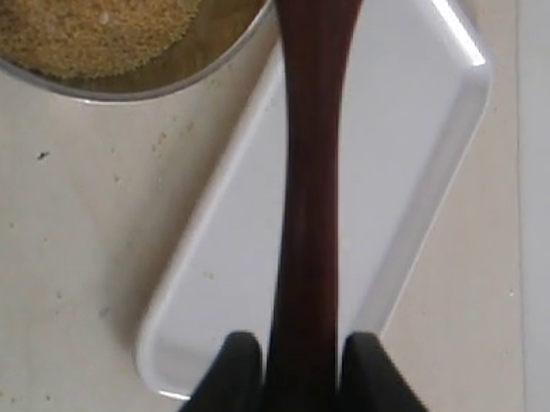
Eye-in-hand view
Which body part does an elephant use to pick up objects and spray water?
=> An elephant uses its trunk.
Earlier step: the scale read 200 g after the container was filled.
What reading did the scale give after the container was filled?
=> 200 g
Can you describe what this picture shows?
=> A gripper holds a dark brown utensil above a white tray, beside a metal bowl of golden-brown grains on a pale surface.
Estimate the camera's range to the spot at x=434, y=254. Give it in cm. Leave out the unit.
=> 48.5
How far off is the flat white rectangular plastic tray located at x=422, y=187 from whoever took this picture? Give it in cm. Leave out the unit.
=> 44.6
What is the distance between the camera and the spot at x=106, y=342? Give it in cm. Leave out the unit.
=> 30.3
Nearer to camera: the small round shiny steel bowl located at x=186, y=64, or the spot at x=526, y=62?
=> small round shiny steel bowl located at x=186, y=64
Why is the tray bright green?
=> It isn't green; it's white.
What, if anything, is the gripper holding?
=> It is holding a long, dark reddish-brown utensil handle.
